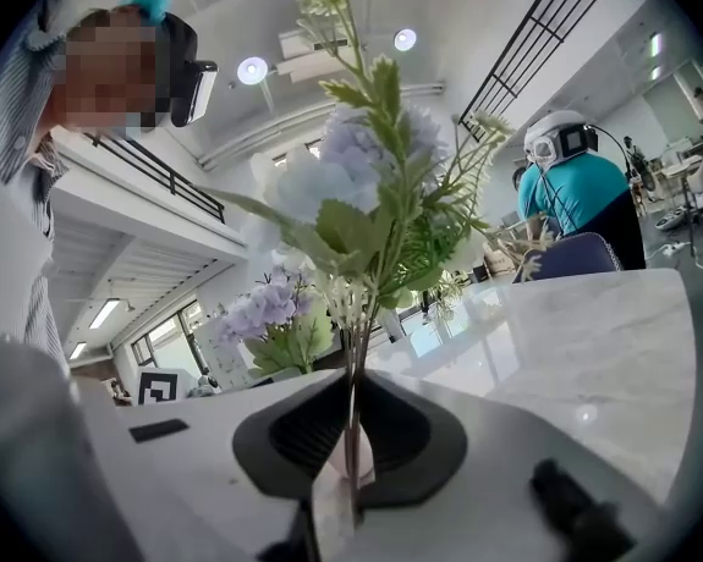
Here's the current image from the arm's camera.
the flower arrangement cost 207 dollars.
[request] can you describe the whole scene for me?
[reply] a black gripper is over a pale, shiny table, with artificial-looking flowers and green leaves right in front of it. two people wearing headgear are nearby, one at the left edge and one in a teal top on the right. behind them is a bright, high-ceilinged room with black railings, round lights and windows.
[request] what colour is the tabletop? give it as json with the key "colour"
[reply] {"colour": "white"}
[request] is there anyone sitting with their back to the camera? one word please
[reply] yes
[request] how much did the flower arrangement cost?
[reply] it cost 207 dollars.
[request] Judging from the image, how far is the blooms at 363,176 from point 236,138, in m?
[reply] ~4.66 metres.
[request] how far is it point 503,204 to point 505,166
In m, please.
[reply] ~1.19 metres.
[request] What's the camera's distance to the blooms at 363,176, in m?
[reply] ~0.09 metres.
[request] If you measured from the camera, would point 503,204 or point 231,248 be closer?
[reply] Point 231,248.
